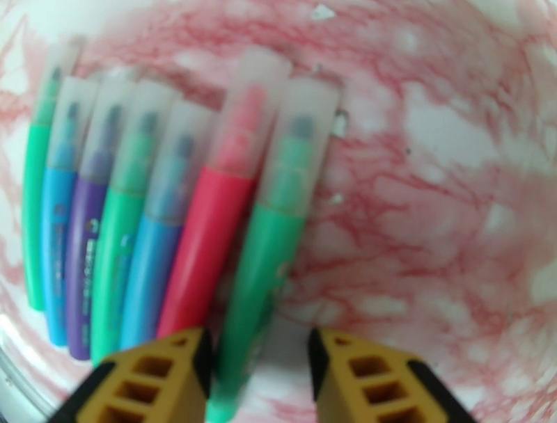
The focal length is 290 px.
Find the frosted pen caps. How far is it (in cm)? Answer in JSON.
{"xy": [174, 133], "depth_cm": 8.4}
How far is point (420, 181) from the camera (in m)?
0.079
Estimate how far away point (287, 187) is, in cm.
7.9
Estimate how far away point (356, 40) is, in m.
0.077
